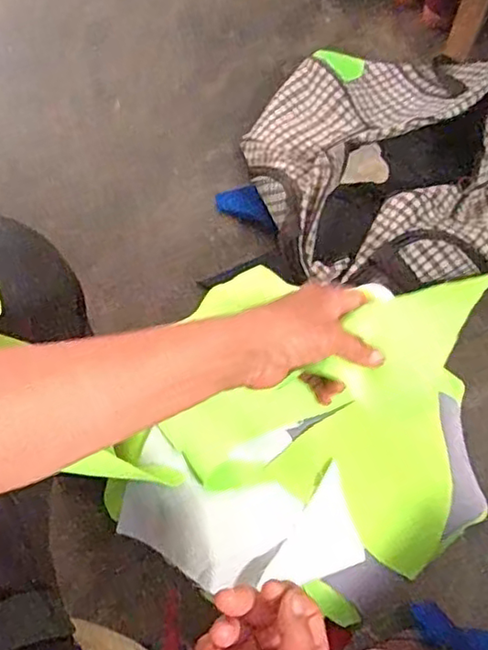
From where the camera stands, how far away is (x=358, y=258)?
3.030 feet

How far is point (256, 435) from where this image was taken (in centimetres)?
58.5

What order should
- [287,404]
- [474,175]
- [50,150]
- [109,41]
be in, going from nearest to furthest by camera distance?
[287,404] < [474,175] < [50,150] < [109,41]

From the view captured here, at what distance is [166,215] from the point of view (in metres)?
1.06

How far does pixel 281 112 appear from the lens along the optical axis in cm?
108.3

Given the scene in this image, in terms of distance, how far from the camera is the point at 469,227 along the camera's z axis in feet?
3.14

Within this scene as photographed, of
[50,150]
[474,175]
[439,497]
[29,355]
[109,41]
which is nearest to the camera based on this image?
[29,355]

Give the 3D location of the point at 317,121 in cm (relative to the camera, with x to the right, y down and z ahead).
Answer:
(12.5, -34.6, 107.4)

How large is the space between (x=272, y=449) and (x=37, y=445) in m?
0.28

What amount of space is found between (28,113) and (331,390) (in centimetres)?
98.7

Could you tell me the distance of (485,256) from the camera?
37.50 inches

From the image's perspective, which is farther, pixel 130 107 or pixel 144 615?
pixel 130 107

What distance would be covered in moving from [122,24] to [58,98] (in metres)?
0.23

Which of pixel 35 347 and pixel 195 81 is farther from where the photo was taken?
pixel 195 81

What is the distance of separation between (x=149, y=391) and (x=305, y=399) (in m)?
0.24

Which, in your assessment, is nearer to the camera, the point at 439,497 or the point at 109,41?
the point at 439,497

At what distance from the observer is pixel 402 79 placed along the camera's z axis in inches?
44.21

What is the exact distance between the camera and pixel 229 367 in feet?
1.35

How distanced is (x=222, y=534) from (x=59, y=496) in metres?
0.16

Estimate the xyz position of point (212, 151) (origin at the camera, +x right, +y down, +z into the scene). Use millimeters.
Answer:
(-55, -309, 1129)

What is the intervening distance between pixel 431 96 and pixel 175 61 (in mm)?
503

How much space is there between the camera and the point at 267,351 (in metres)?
0.42

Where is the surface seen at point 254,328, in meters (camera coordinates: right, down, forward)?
(0.007, 0.002, 0.419)
